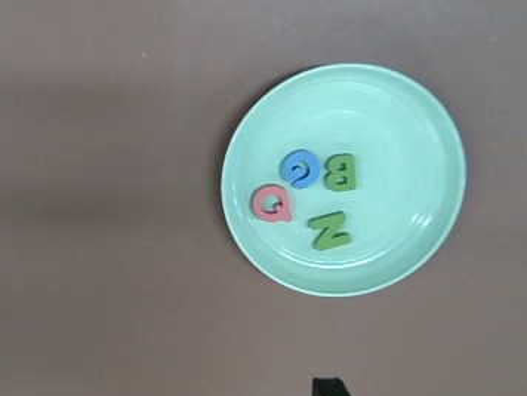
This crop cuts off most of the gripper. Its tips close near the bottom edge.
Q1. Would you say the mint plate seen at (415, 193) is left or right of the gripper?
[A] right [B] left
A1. A

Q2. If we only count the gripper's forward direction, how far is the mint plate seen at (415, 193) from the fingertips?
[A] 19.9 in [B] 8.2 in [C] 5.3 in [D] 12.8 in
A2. D

